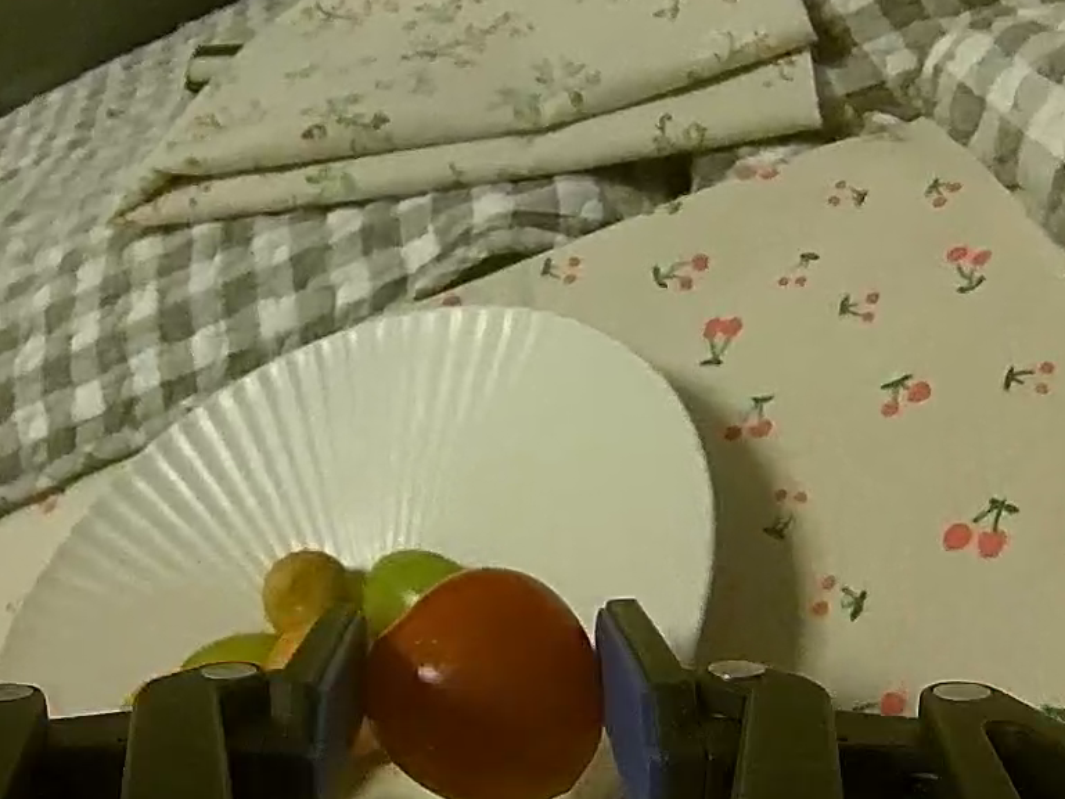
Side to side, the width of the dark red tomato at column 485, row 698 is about 1.2 in.
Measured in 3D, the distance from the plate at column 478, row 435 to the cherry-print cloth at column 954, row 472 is 5.1 in.
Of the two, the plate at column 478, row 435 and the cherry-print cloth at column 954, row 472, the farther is the plate.
